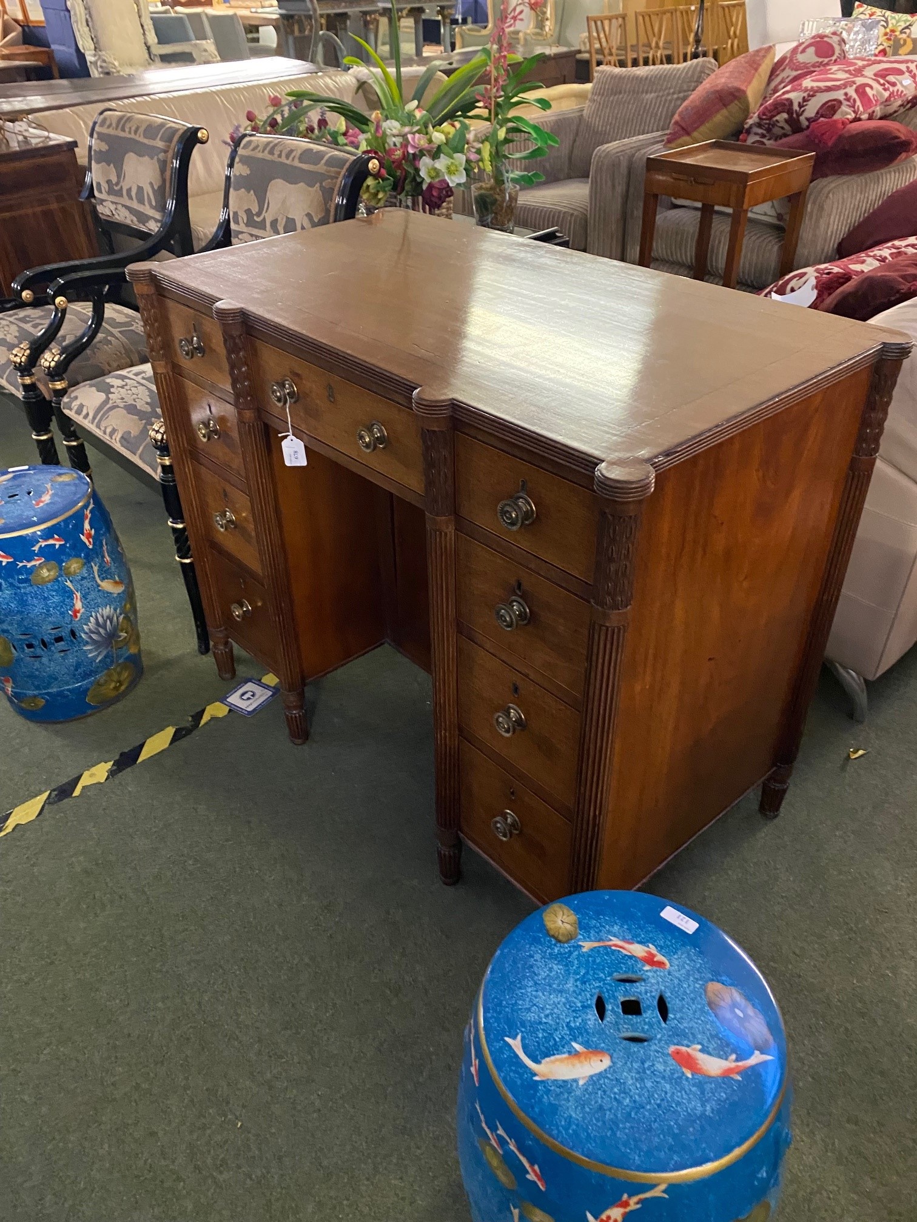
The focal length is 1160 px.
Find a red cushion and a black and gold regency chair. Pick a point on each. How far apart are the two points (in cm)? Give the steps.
Red cushion: pixel (723, 100), depth ~ 349.8 cm
Black and gold regency chair: pixel (248, 214), depth ~ 231.9 cm
Gap in the image plane ~ 142.5 cm
Depth gap = 349.8 - 231.9 = 117.9 cm
Total distance = sqrt(gap in the image plane**2 + depth gap**2) = sqrt(142.5**2 + 117.9**2) = 185.0 cm
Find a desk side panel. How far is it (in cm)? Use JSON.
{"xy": [720, 621], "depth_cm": 155.2}
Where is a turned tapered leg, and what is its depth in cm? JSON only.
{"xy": [833, 572], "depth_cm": 170.0}
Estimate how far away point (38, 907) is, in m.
1.865
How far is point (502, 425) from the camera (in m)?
1.394
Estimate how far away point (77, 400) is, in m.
2.366
